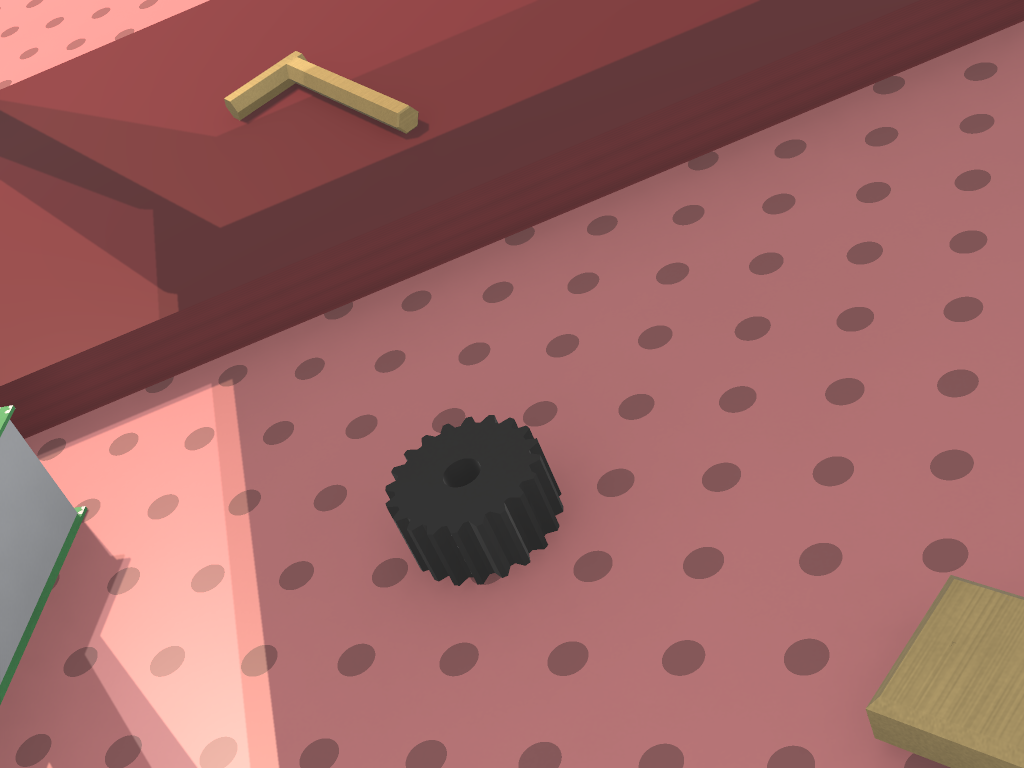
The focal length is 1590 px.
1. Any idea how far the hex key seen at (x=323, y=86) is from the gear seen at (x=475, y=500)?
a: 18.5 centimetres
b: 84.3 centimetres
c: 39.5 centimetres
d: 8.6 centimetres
a
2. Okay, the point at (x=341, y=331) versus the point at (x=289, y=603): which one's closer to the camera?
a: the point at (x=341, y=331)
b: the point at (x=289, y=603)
b
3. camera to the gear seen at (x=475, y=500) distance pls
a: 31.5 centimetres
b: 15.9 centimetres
a
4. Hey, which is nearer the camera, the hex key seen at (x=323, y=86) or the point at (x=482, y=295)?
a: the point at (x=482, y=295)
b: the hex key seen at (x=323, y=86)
a
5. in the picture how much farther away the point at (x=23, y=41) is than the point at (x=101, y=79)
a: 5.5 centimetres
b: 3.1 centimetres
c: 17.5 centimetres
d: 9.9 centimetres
d
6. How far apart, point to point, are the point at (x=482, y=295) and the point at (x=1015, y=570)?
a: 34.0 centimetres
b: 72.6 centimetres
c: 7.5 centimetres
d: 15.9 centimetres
d
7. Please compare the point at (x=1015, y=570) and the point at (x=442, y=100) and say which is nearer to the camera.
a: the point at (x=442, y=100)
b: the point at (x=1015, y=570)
b
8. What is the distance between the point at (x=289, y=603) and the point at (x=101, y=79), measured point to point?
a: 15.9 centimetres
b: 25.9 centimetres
b
